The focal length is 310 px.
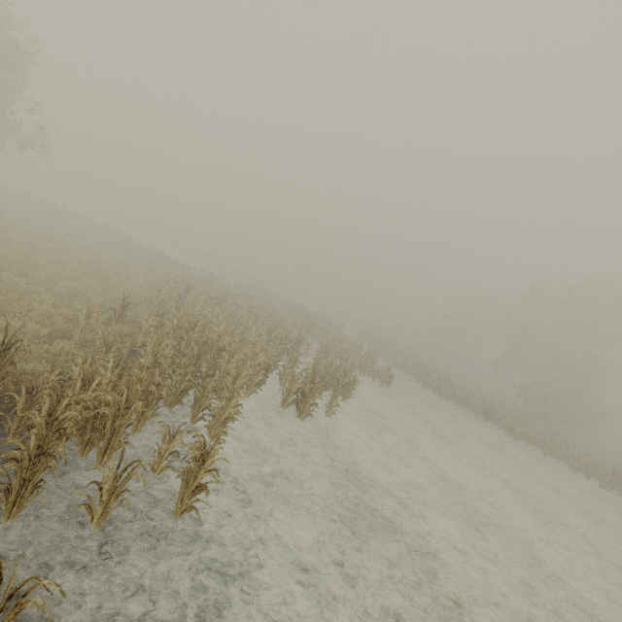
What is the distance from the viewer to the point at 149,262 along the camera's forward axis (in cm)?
2825

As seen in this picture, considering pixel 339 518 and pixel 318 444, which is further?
pixel 318 444

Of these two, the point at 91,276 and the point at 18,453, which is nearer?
the point at 18,453

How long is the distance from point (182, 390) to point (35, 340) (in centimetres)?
422

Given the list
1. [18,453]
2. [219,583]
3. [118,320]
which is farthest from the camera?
[118,320]

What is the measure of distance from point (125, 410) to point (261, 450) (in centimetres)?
434

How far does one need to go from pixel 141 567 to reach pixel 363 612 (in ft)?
13.2

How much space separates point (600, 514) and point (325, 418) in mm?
16640

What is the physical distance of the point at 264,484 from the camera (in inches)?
305

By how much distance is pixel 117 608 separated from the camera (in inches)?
163

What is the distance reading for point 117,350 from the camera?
8367 mm

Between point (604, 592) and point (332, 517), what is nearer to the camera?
point (332, 517)

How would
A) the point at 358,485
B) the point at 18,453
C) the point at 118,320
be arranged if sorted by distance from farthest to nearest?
the point at 118,320
the point at 358,485
the point at 18,453

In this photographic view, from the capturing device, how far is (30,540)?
440 cm

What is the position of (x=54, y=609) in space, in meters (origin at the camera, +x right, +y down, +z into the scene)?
(-3.17, 3.70, 3.85)

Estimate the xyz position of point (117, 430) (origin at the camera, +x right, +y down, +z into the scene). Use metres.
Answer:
(-3.70, 2.27, 5.94)

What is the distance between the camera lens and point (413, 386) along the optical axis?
29062mm

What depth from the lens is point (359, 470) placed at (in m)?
10.4

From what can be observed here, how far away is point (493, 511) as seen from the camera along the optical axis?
11.8 metres

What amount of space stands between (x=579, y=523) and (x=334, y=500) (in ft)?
45.6
